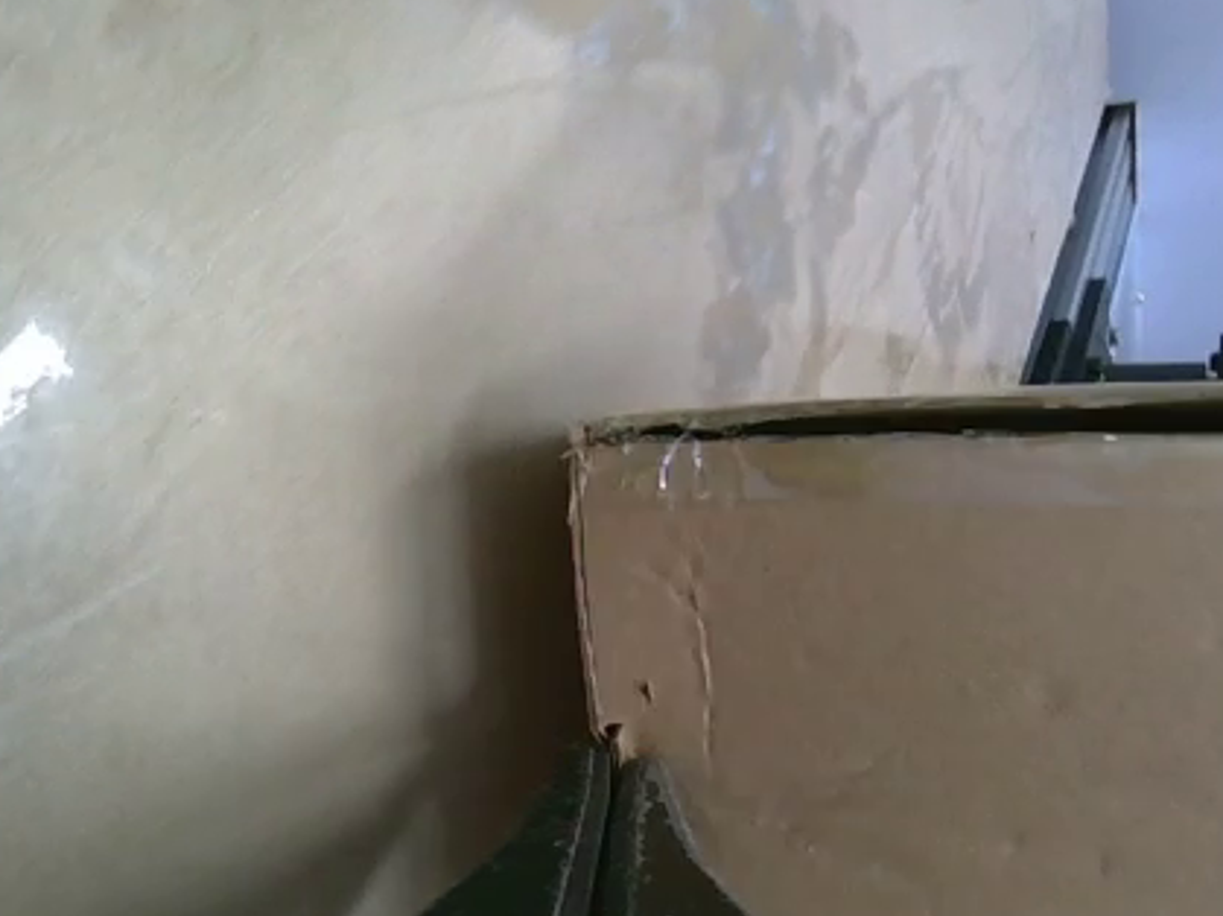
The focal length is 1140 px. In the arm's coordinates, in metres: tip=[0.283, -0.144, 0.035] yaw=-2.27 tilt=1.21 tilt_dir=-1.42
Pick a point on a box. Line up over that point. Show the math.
Box: at (1061, 707)
Where the gripper would land: (457, 759)
Offset right in the image ≈ 0.019 m
Offset up in the image ≈ 0.011 m
Image right, in the arm's axes = (cos(yaw), sin(yaw)) = (cos(-2.27), sin(-2.27)) = (-0.644, -0.765)
Image up, in the arm's axes = (-sin(yaw), cos(yaw)) = (0.765, -0.644)
Move = offset right × image right + offset up × image up = 0.019 × (-0.644, -0.765) + 0.011 × (0.765, -0.644) = (-0.004, -0.022) m
New position = tip + move = (0.283, -0.144) + (-0.004, -0.022) = (0.279, -0.166) m
Length of the move = √((-0.004)² + (-0.022)²) = 0.022 m
Lined up to begin with (within 0.02 m)? 0.022 ≥ 0.02, so no
